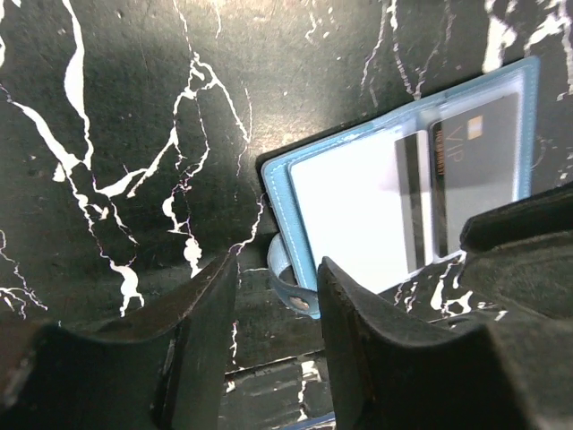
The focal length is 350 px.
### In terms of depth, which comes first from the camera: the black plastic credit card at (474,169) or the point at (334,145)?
point at (334,145)

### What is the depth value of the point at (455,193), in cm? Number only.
19.3

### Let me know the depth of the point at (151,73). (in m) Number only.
0.136

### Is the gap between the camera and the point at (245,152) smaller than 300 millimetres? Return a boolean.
true

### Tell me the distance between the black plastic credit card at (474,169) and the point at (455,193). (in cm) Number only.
1.6

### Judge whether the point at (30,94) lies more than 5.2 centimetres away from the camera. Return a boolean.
true

